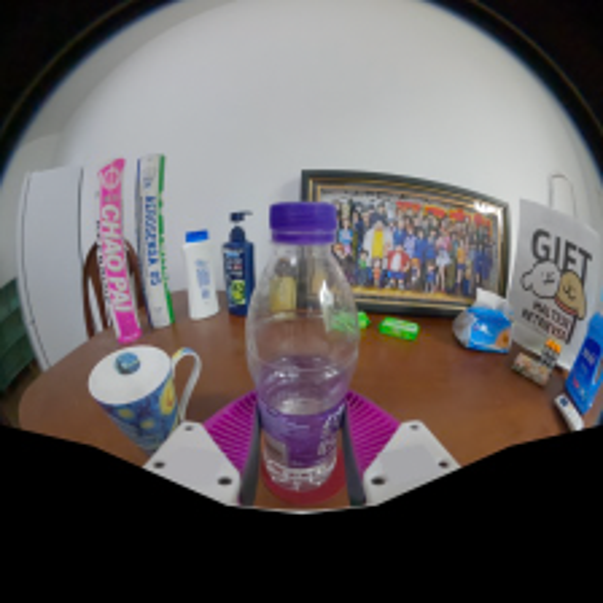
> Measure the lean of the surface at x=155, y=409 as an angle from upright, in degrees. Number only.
7
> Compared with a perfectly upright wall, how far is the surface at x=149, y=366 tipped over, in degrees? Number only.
18
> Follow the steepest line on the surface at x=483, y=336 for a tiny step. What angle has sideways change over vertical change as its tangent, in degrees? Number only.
32
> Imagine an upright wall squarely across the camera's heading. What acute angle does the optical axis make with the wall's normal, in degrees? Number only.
21
